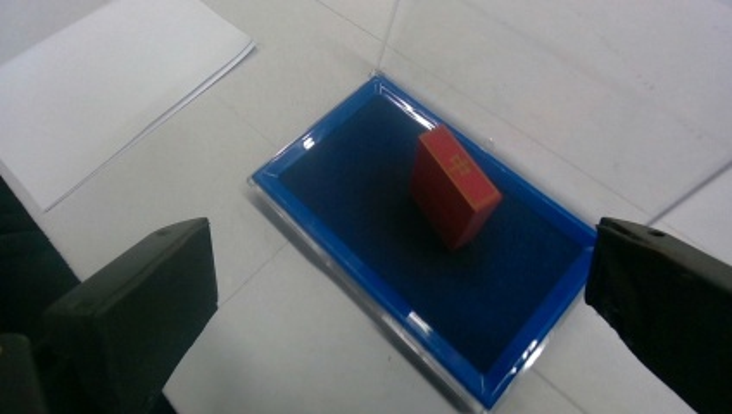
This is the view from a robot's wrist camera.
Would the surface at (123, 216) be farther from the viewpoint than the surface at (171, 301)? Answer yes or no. yes
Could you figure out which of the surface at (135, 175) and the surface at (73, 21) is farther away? The surface at (73, 21).
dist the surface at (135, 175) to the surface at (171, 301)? My estimate is 14.6 centimeters.
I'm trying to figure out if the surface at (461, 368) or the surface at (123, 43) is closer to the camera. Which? The surface at (461, 368) is closer.
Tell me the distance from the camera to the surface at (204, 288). 8.6 centimeters, roughly.
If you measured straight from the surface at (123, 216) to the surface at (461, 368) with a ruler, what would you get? Close to 16.9 centimeters.
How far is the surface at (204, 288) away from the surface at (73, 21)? About 25.4 centimeters, straight-line.
